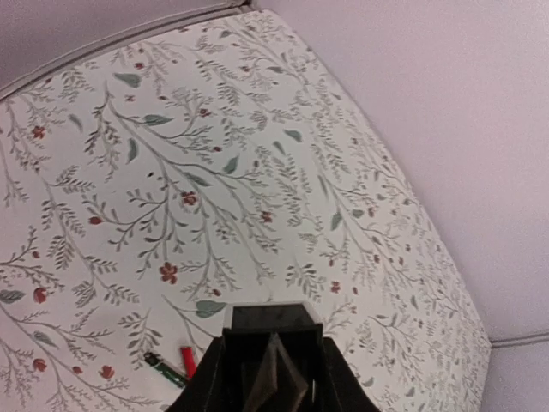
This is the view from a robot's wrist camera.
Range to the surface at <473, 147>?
45.1 cm
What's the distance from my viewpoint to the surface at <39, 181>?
19.6 cm
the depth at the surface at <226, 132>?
32.9 cm
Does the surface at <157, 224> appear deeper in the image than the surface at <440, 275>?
no
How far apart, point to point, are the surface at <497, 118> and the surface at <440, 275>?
32.9 cm
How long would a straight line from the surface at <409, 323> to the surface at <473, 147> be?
33.7 cm
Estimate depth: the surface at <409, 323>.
41.6 cm
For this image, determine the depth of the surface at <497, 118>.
39.4 cm
